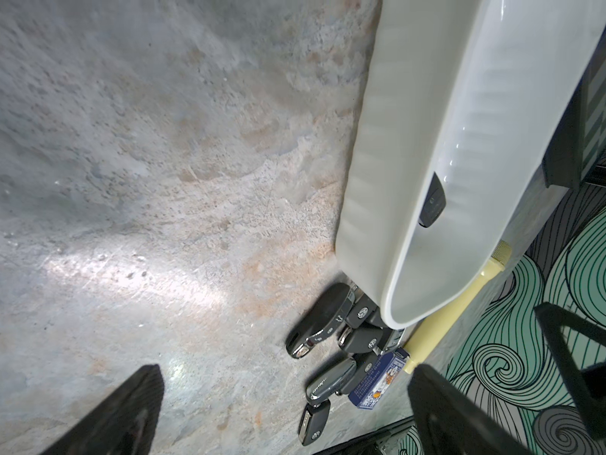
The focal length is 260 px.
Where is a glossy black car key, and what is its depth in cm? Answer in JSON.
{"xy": [332, 380], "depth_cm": 28.1}
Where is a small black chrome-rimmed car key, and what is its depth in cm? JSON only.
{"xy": [357, 340], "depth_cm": 27.8}
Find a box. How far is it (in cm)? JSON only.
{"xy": [365, 395], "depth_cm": 35.9}
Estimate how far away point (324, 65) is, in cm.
14.3
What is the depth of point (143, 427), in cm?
8.3
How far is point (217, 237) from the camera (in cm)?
15.1
